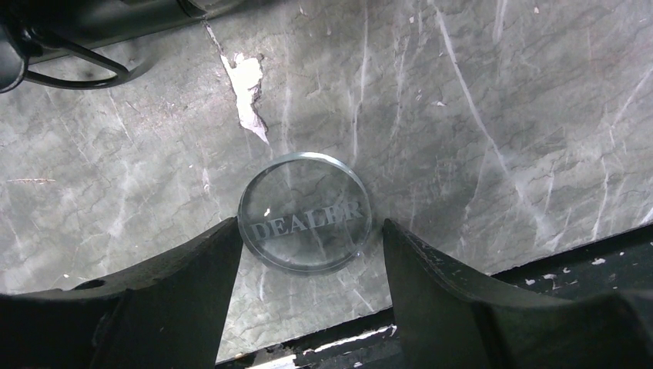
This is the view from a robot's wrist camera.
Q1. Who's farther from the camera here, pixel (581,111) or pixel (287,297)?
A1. pixel (287,297)

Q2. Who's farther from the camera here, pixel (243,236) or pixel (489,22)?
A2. pixel (243,236)

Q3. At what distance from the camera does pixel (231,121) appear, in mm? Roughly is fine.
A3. ~135 mm

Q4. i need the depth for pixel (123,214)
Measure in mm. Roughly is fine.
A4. ~152 mm

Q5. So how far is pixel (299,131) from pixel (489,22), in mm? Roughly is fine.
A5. ~82 mm

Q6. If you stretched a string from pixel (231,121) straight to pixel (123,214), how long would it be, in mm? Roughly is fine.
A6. ~69 mm

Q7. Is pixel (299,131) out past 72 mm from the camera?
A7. yep

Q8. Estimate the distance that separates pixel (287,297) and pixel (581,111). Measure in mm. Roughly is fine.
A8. ~153 mm

